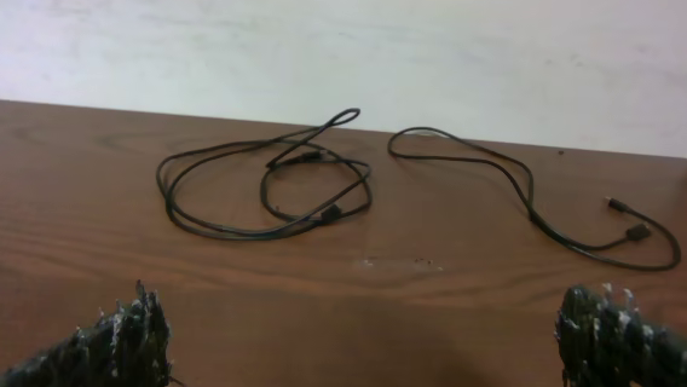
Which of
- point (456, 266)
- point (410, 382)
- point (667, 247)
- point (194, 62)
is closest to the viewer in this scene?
point (410, 382)

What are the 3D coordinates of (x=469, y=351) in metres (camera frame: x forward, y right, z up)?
(0.274, 0.089, -0.111)

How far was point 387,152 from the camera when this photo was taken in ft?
1.731

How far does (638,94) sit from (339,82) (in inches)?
16.99

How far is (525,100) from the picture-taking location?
55.9cm

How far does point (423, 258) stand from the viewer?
353 mm

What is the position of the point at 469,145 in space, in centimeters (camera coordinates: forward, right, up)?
(56.3, 18.4, 7.0)

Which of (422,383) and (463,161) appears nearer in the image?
(422,383)

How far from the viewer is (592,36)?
51.2 cm

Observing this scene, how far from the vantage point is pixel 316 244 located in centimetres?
36.1

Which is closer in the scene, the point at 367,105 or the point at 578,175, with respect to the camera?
the point at 578,175

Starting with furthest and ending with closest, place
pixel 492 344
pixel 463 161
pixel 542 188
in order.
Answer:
pixel 463 161, pixel 542 188, pixel 492 344

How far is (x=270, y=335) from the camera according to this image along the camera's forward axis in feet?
0.912

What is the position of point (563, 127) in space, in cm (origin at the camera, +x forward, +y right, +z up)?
(57.6, 33.0, 9.9)

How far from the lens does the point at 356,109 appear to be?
1.901 feet

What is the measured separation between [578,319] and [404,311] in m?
0.224

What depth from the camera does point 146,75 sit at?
22.49 inches

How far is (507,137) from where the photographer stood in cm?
58.8

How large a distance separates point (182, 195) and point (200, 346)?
0.195 m

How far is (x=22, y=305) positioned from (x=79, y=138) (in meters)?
0.291

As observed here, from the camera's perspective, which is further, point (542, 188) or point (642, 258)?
point (542, 188)

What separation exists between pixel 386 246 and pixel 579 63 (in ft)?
1.329

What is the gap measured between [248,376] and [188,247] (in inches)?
5.60
